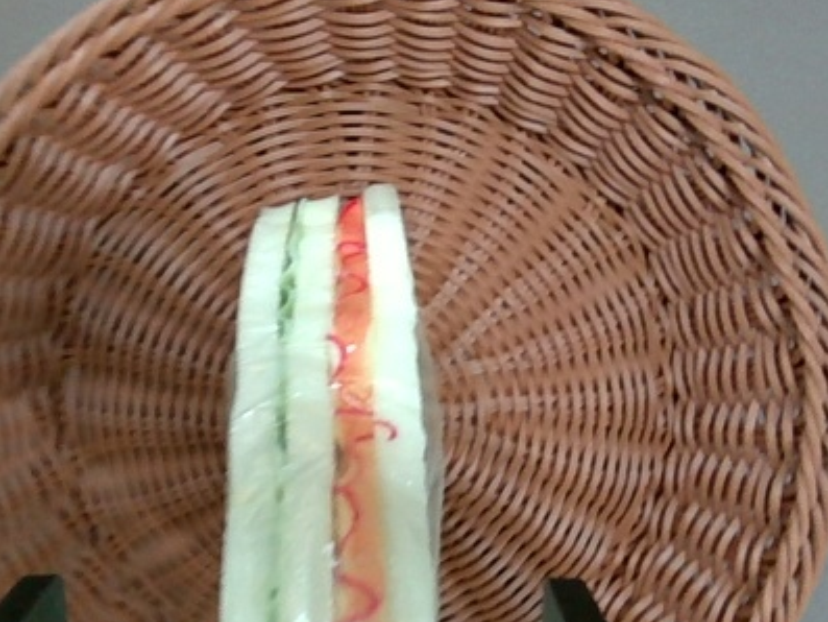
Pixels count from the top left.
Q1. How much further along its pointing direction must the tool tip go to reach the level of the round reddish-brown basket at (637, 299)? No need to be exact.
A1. Still 12 cm.

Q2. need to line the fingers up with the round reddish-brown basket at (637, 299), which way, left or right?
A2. right

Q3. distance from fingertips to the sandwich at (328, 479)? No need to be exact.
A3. 3 cm in a straight line.

